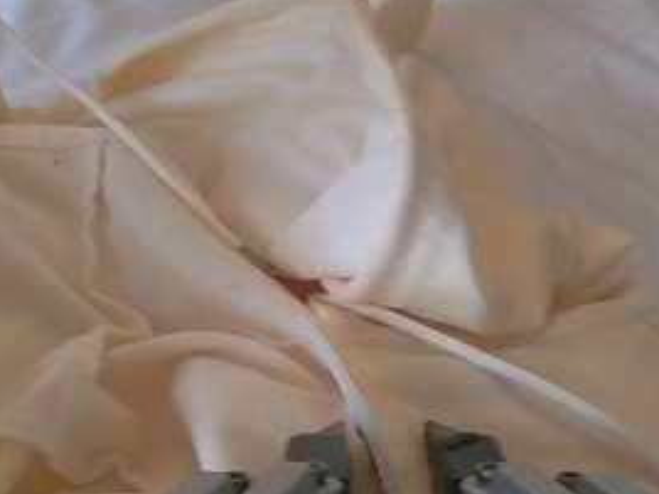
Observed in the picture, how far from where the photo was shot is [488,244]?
299mm

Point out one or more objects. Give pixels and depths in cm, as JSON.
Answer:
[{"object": "garment", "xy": [178, 178], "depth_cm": 31.3}]

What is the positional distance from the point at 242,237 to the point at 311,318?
52 millimetres

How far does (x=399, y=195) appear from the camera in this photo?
0.821 ft

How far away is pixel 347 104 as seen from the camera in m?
0.30

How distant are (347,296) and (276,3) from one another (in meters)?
0.11

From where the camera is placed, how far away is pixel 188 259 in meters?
0.29

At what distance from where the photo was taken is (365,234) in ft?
0.86

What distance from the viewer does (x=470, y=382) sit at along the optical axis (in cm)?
25.9

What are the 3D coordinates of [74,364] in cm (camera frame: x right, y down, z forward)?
(-6.8, 3.1, 25.8)

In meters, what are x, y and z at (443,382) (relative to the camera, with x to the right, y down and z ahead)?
(0.031, 0.036, 0.259)

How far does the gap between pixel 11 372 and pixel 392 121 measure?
0.400 ft

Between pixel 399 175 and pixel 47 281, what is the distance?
105 millimetres

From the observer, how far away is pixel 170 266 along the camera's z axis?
294 millimetres

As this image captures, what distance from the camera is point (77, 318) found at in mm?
275
